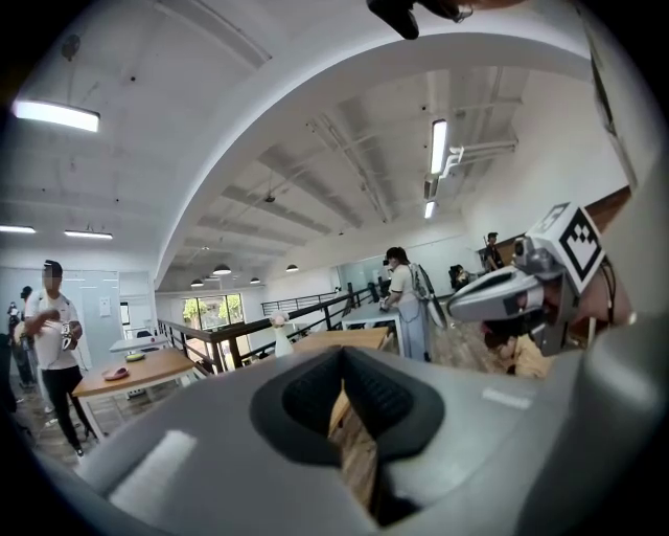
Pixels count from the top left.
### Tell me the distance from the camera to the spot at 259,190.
3.36 meters

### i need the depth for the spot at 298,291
7.02 meters

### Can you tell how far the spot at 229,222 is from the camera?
4.13 meters

